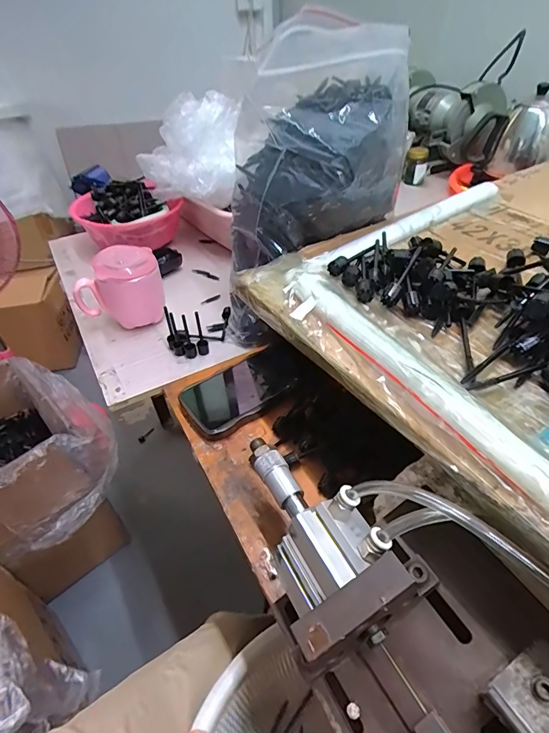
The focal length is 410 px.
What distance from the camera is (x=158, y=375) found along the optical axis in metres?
0.502

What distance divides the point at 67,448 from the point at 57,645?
1.226 ft

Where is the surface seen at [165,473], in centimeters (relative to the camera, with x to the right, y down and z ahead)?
(-33.6, 33.2, 126.9)

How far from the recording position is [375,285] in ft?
1.144

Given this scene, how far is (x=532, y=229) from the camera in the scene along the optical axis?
0.450 m

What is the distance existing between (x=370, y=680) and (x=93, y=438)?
0.691 meters

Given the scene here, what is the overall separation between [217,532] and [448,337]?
1095 millimetres

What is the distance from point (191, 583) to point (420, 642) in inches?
43.02

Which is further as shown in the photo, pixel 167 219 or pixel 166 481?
pixel 166 481

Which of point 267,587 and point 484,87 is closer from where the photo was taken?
point 267,587

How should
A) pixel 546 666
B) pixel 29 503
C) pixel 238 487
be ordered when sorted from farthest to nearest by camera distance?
pixel 29 503, pixel 238 487, pixel 546 666

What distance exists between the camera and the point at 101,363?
0.533 meters

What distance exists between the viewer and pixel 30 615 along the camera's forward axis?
30.59 inches

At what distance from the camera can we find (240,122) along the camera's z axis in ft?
1.435

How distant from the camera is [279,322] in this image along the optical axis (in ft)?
1.183

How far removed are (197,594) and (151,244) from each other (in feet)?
3.258

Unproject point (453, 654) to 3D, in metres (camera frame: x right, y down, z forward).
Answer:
(0.109, 0.176, 0.250)

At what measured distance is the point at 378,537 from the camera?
9.65 inches

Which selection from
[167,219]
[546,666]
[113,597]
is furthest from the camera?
[113,597]

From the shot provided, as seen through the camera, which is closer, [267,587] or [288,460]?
[267,587]

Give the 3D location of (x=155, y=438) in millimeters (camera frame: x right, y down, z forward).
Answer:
(-386, 233, 1328)

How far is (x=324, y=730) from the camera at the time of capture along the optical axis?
47.9 centimetres

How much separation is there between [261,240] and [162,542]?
1.038 meters
